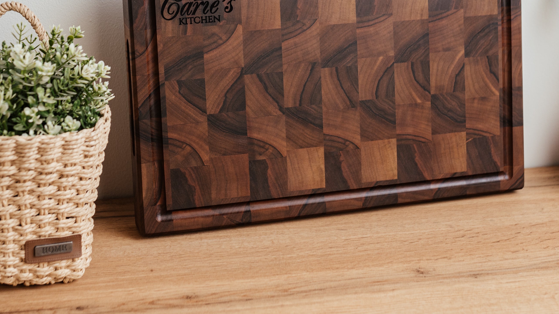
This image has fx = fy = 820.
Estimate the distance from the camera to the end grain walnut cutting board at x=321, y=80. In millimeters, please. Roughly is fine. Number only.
847
